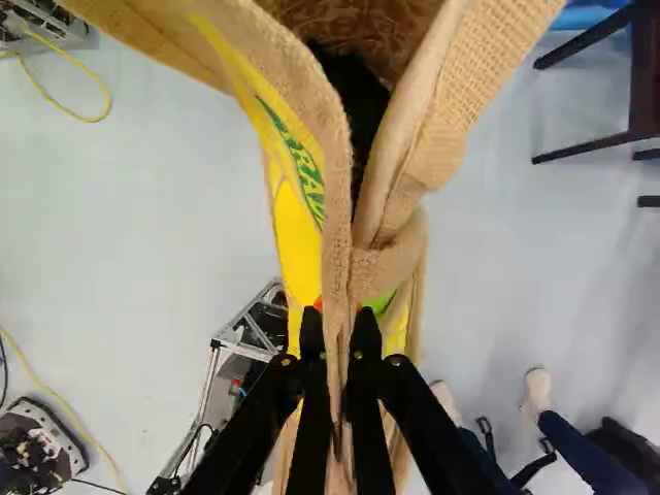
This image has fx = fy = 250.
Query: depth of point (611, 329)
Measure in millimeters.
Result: 1147
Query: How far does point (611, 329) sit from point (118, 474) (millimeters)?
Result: 2850
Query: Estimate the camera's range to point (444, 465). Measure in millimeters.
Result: 83
